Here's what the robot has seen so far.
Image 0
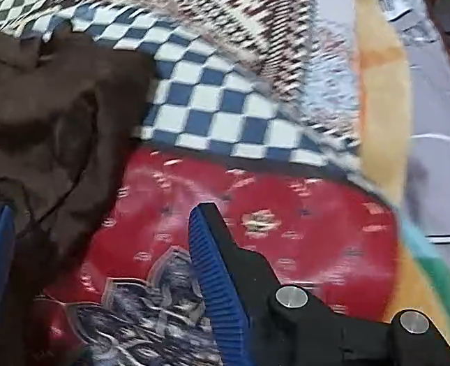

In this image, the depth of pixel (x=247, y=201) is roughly 19.6 centimetres.
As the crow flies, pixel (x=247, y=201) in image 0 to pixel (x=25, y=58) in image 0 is 16.1 centimetres.
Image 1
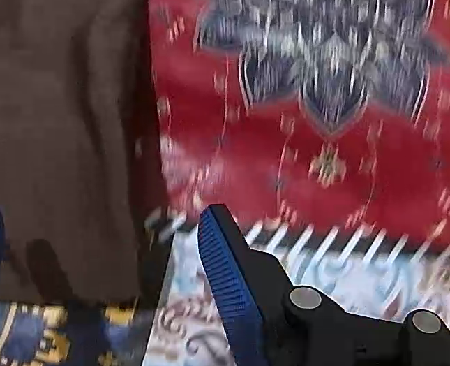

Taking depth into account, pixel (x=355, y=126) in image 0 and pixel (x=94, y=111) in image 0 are 18.5 centimetres apart.
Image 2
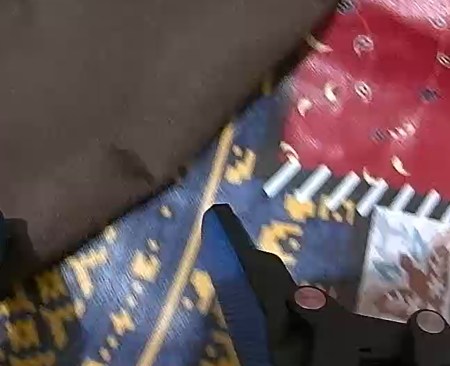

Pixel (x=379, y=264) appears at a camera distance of 12.4 centimetres.
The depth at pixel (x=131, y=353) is 11.4 centimetres.
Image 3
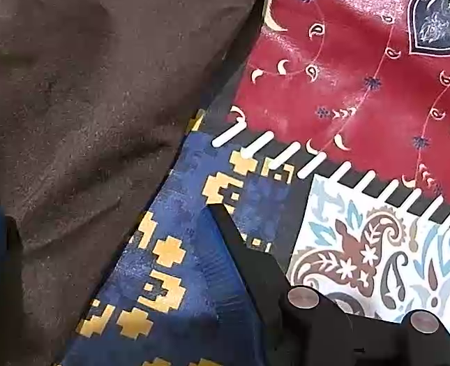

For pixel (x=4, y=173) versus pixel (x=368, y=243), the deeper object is pixel (x=368, y=243).
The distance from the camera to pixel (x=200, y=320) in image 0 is 17.8 centimetres.
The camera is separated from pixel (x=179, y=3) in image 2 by 13.6 centimetres.
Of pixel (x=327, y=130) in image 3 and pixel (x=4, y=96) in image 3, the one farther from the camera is pixel (x=327, y=130) in image 3.
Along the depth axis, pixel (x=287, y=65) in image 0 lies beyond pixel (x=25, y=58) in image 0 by 10.6 centimetres.
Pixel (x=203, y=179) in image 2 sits 13.5 centimetres from the camera.
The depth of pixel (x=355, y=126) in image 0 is 30.0 centimetres.
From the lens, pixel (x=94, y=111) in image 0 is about 20.8 centimetres away.
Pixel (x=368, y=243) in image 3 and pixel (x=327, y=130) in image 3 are 4.1 centimetres apart.
